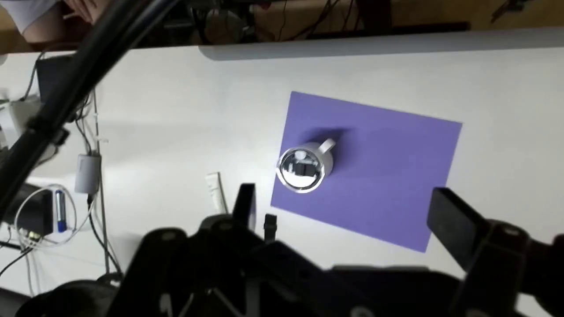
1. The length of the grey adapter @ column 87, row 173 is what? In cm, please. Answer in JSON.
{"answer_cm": 10.2}
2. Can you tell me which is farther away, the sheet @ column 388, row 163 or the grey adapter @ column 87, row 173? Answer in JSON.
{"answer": "grey adapter"}
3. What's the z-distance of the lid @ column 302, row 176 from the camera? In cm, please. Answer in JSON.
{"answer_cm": 58.6}
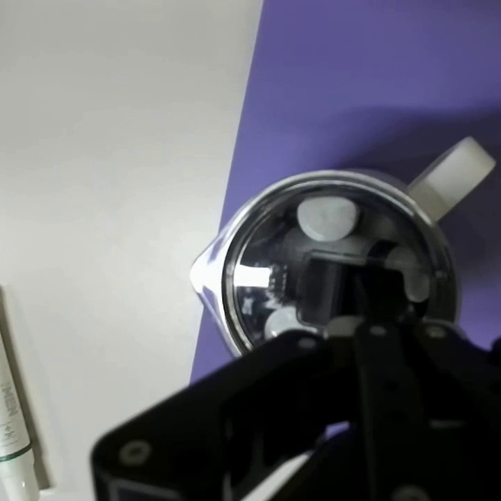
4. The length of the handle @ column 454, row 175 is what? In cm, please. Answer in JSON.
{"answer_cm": 3.0}
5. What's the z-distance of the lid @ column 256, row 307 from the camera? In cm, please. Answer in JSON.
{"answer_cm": 18.9}
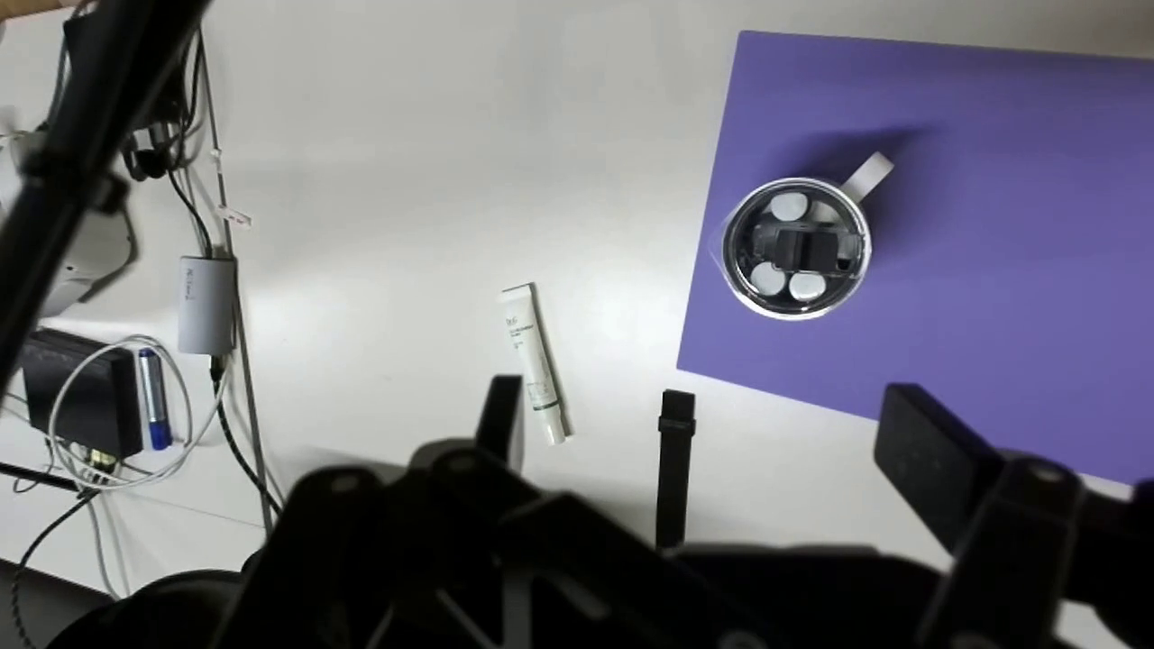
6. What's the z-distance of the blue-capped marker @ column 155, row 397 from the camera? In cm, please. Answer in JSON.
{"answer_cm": 79.5}
